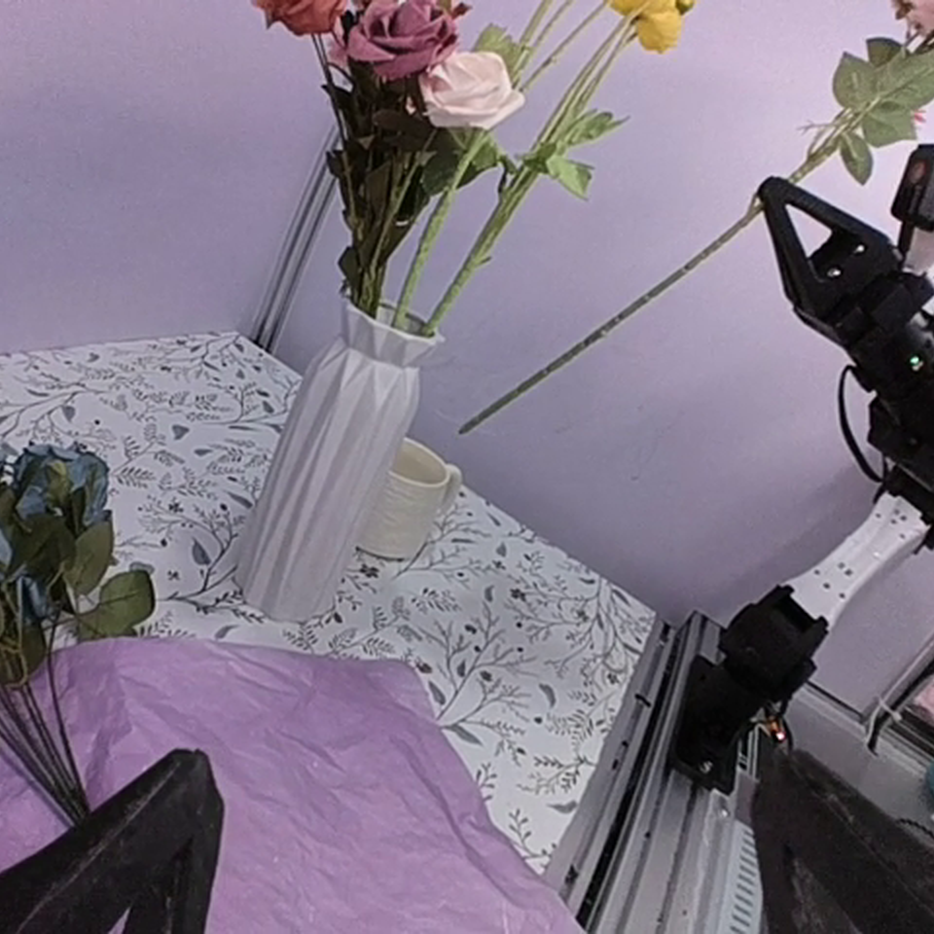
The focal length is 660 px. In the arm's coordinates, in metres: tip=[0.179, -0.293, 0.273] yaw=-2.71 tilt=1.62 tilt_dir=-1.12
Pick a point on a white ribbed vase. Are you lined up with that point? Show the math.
White ribbed vase: at (320, 487)
Where the gripper would land if lowered vertically: below the picture
Offset right in the picture ≈ -0.054 m
Offset up in the picture ≈ 0.322 m
Picture right, in the arm's axes = (cos(yaw), sin(yaw)) = (cos(-2.71), sin(-2.71)) = (-0.908, -0.418)
Picture up, in the arm's axes = (-sin(yaw), cos(yaw)) = (0.418, -0.908)
Move = offset right * picture right + offset up * picture up = -0.054 * (-0.908, -0.418) + 0.322 * (0.418, -0.908) = (0.184, -0.270) m
Target = tip + move = (0.179, -0.293) + (0.184, -0.270) = (0.363, -0.563) m
Length of the move = sqrt(0.184^2 + (-0.270)^2) = 0.327 m
Lined up (within 0.02 m)? 0.327 >= 0.02, so no
